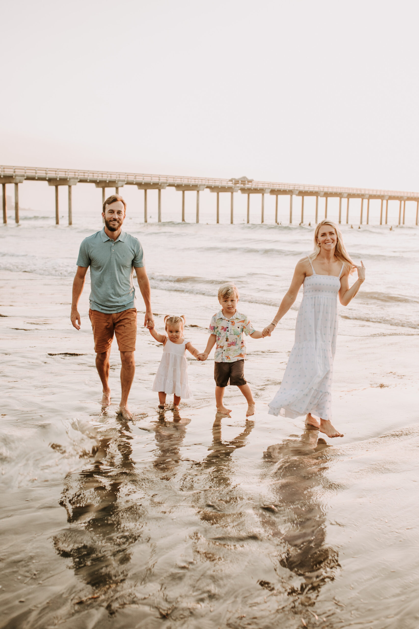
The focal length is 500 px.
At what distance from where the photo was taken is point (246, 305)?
8875mm

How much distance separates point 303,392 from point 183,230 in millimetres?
30792

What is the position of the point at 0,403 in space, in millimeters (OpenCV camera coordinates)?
(-1466, 620, 3521)

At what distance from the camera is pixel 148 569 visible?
181 cm

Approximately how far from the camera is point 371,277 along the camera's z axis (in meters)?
13.4

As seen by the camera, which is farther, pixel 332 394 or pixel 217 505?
pixel 332 394

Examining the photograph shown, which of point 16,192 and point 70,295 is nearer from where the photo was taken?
point 70,295

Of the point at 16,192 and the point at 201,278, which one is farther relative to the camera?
the point at 16,192

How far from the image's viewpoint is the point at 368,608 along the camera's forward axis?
5.45 ft

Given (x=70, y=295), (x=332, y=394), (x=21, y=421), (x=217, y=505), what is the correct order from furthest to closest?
(x=70, y=295) → (x=332, y=394) → (x=21, y=421) → (x=217, y=505)

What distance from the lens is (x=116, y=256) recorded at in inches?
141

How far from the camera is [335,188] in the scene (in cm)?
4756

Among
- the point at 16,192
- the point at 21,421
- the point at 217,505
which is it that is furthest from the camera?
the point at 16,192

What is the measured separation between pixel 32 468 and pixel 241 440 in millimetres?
1228

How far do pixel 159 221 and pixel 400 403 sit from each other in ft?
123

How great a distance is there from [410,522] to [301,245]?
74.7ft

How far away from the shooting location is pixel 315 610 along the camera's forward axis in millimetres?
1648

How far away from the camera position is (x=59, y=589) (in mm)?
1704

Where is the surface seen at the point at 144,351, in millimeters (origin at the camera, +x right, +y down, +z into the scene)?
(-706, 401, 5492)

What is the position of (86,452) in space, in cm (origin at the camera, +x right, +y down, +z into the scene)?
(-70, 78, 285)

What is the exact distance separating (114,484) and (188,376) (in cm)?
227

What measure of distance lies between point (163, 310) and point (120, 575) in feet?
21.0

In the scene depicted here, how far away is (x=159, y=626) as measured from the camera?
5.15ft
